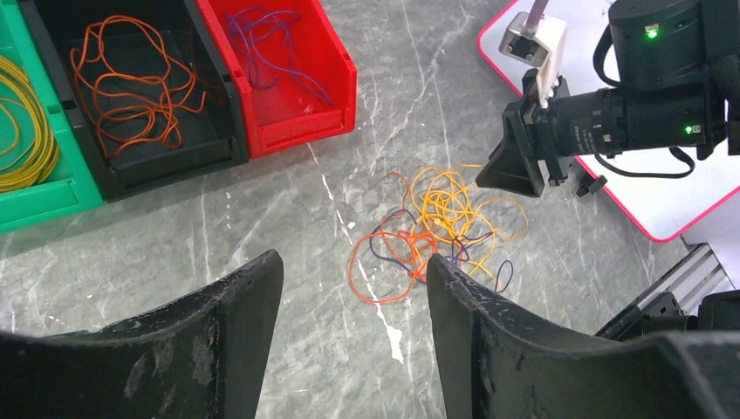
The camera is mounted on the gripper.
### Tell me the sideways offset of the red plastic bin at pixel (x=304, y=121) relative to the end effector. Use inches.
left: 2.4 in

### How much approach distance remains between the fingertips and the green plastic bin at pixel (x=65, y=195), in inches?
3.9 in

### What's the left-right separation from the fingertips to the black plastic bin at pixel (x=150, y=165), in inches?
left: 6.8 in

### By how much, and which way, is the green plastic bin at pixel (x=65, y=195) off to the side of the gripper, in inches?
left: 8.6 in

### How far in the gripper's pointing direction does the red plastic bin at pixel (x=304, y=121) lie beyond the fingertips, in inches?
8.7 in

